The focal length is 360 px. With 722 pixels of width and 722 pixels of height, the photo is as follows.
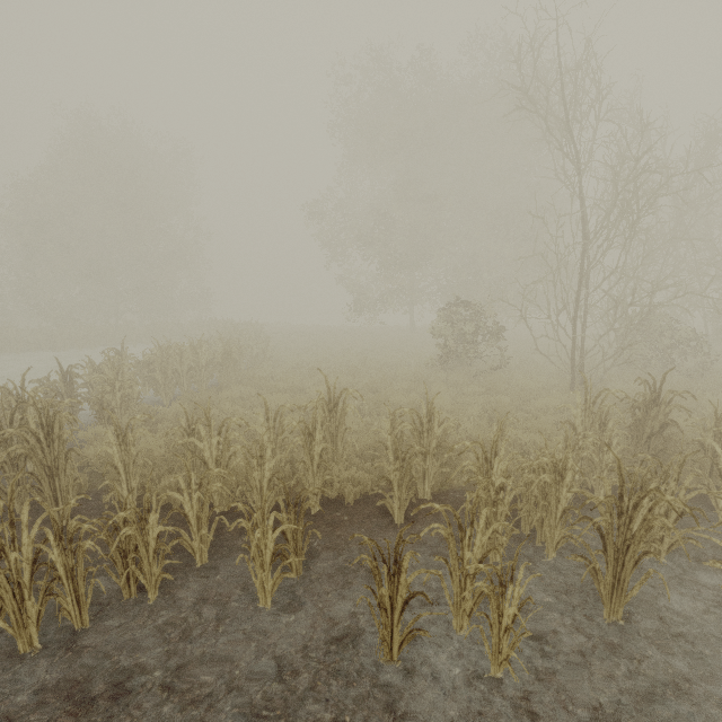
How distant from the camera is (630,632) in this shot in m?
3.63

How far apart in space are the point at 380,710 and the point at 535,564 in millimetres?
2569

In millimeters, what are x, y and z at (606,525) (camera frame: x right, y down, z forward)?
(2362, 1580, 3475)

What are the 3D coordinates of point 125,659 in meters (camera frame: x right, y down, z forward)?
(-2.22, 2.82, 3.41)

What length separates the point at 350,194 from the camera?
28.5 meters

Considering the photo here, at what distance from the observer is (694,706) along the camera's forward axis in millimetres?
2990

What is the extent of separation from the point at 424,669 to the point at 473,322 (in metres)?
12.4

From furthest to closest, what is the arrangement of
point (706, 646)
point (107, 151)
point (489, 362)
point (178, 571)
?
point (107, 151) > point (489, 362) > point (178, 571) > point (706, 646)

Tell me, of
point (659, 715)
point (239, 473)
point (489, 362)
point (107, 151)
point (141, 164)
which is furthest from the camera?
point (141, 164)

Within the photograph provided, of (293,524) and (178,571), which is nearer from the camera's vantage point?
(293,524)

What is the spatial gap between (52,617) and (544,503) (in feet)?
18.4

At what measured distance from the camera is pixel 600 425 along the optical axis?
20.4 ft

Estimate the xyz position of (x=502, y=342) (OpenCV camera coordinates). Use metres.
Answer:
(8.40, -1.10, 21.42)

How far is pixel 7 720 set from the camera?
115 inches

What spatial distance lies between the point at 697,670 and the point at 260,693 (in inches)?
155

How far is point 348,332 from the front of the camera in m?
26.9

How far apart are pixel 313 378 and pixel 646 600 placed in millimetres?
10508

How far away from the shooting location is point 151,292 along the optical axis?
93.6 feet

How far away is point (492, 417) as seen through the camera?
960 centimetres

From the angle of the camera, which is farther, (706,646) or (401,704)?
(706,646)

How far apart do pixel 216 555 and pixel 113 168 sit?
100 ft

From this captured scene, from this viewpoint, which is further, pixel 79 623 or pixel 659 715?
pixel 79 623

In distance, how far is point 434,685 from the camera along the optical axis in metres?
3.16
